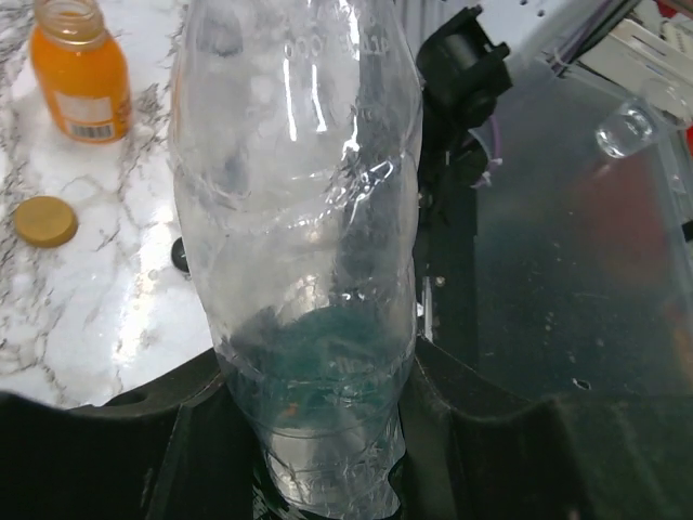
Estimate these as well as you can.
finger-to-bottle near [298, 217] gap: 0.080 m
